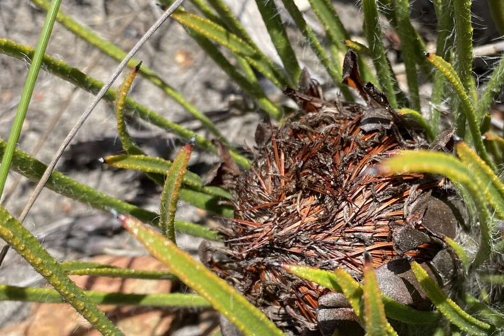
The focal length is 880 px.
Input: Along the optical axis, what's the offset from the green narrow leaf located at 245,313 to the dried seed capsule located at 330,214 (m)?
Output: By about 0.06m.
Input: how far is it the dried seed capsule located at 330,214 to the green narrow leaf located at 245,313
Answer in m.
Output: Roughly 0.06m in a straight line.
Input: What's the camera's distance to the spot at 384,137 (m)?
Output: That's 0.21m.
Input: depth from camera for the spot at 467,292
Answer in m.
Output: The camera is 0.21m from the spot at 467,292.
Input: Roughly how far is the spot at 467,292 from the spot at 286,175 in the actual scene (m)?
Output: I get 0.05m.
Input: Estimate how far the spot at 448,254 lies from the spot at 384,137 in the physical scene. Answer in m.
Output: About 0.03m, straight-line.
